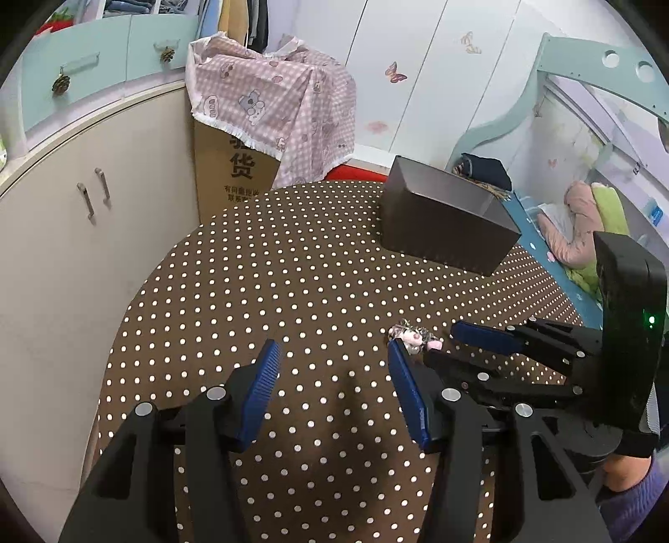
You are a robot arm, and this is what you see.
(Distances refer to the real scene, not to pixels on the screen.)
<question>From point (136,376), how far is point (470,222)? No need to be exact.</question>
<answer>30 cm.</answer>
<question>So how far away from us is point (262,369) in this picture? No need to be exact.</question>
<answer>9 cm.</answer>
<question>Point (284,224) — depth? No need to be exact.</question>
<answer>25 cm.</answer>
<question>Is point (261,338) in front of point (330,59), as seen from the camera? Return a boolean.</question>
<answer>True</answer>
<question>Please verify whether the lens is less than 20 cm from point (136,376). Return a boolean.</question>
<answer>True</answer>
